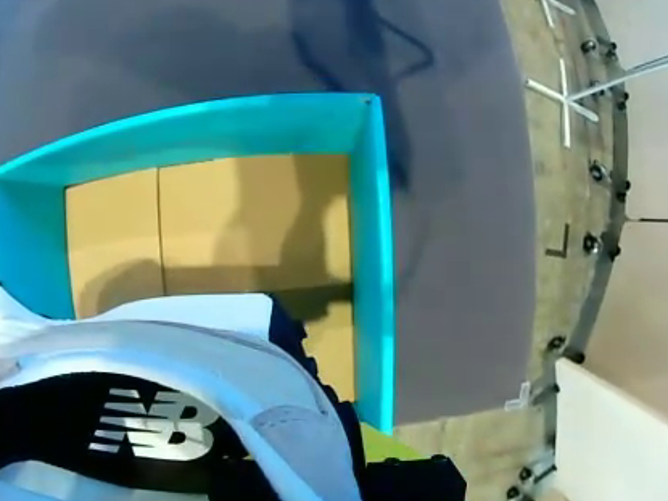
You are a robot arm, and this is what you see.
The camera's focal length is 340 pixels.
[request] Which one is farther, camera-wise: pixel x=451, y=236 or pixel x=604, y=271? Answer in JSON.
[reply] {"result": "pixel x=604, y=271"}
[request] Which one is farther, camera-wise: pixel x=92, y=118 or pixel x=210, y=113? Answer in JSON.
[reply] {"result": "pixel x=92, y=118"}
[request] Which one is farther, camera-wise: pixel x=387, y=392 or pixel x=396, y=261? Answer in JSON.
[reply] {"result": "pixel x=396, y=261"}
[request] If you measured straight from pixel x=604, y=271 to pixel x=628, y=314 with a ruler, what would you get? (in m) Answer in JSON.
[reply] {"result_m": 0.35}
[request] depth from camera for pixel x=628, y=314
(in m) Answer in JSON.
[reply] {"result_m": 0.94}
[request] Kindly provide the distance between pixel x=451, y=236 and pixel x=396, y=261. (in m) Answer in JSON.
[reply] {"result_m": 0.07}
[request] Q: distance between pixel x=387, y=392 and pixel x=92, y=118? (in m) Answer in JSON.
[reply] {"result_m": 0.46}
